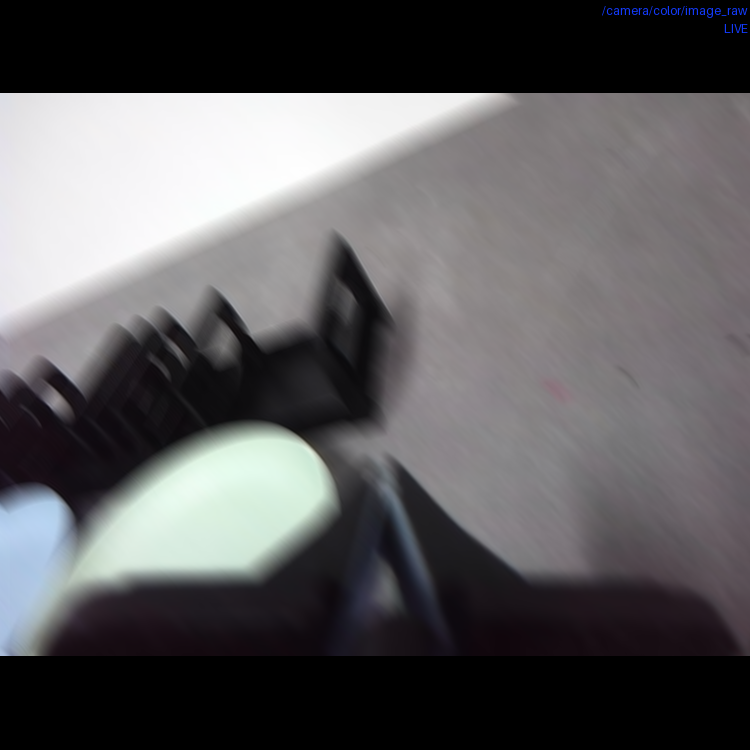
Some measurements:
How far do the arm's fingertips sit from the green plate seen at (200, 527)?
The distance from the fingertips to the green plate seen at (200, 527) is 0.214 m.
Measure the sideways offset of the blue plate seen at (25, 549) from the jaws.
Laterally, the blue plate seen at (25, 549) lies away from the gripper tips by 0.272 m to the left.
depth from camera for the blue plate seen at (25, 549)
The camera sees the blue plate seen at (25, 549) at a depth of 0.402 m.
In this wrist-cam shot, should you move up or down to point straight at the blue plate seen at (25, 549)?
For the jaws to point directly at the blue plate seen at (25, 549), the camera frame direction is down.
